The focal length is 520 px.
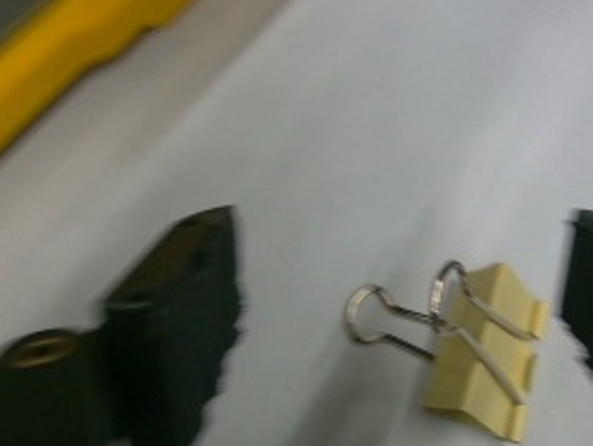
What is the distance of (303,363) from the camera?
0.146 meters

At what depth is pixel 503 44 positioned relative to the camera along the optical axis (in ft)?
0.637

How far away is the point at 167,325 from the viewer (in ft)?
0.228

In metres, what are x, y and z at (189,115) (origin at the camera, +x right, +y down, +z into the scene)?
(-0.036, -0.036, 0.180)

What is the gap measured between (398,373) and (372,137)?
0.259ft

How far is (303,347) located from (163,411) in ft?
0.262

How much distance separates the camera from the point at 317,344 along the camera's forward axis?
149 mm

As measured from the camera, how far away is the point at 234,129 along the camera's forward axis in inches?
6.99

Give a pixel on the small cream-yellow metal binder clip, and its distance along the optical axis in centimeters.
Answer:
(482, 354), 12.5 centimeters

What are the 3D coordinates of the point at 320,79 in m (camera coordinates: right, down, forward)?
(0.009, -0.051, 0.186)

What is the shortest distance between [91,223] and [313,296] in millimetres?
71

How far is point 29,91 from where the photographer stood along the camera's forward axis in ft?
0.538

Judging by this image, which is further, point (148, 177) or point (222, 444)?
point (148, 177)

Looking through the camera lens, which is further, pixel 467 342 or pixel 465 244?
pixel 465 244

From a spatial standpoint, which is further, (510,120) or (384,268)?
(510,120)

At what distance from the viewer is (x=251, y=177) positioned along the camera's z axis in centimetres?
17.0

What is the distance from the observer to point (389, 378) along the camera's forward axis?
144mm

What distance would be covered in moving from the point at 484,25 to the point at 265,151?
0.103 m
